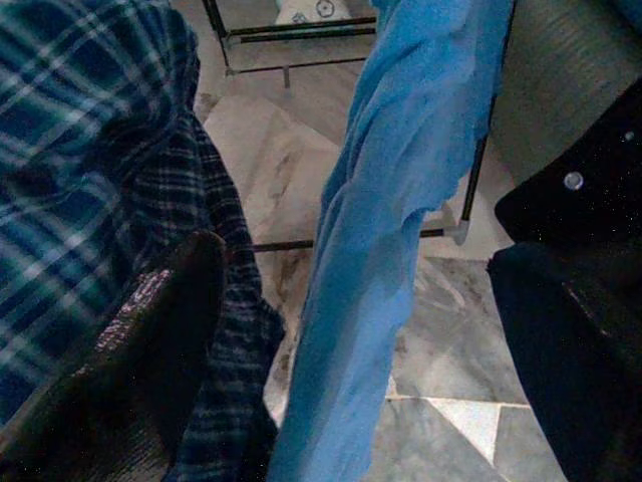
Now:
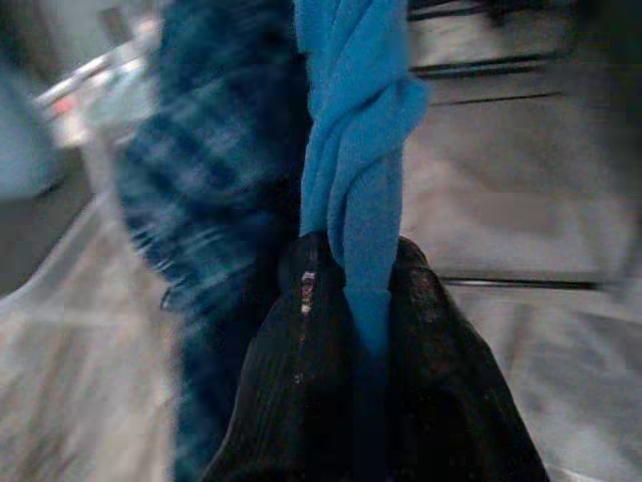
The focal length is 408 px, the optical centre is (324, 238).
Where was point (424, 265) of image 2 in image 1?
on the gripper
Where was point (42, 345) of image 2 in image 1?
out of view
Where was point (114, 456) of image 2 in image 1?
out of view
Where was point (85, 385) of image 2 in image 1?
out of view
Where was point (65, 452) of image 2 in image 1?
out of view
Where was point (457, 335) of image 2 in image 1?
on the gripper
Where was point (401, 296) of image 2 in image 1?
on the gripper
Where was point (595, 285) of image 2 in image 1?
[442, 231]
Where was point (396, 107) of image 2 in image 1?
moved
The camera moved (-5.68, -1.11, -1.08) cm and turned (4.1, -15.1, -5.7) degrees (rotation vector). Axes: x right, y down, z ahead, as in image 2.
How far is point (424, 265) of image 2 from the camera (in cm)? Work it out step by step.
Match in image 1: it moves with the camera, so can't triangulate
Depth by eye ≈ 7.4 cm
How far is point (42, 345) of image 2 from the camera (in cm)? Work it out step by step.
Match in image 1: out of view, so can't triangulate
Depth by eye ≈ 98.4 cm
